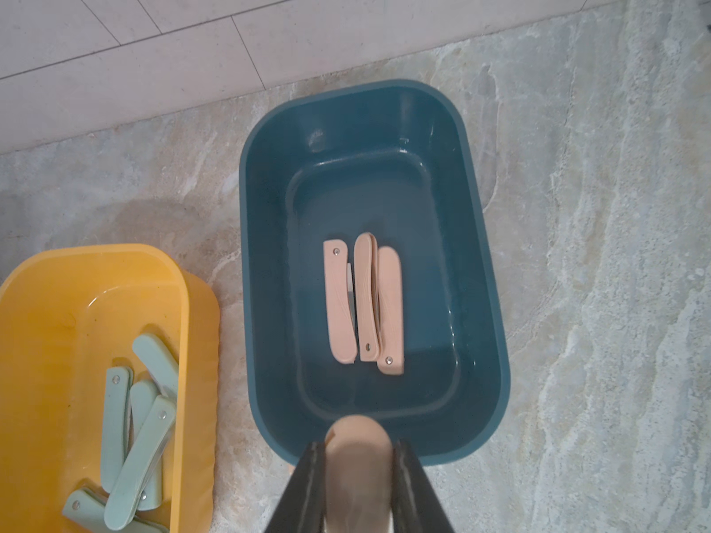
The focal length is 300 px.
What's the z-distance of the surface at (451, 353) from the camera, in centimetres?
Roughly 24.2 centimetres from the viewpoint.
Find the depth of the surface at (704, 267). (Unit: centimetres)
Around 23.5 centimetres.
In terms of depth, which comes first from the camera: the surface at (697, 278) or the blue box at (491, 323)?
The blue box at (491, 323) is nearer.
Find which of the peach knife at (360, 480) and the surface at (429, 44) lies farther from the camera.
The more distant is the surface at (429, 44).
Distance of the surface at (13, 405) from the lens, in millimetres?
Roughly 239 millimetres.
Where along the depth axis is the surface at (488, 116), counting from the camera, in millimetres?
Somewhere near 283 millimetres.
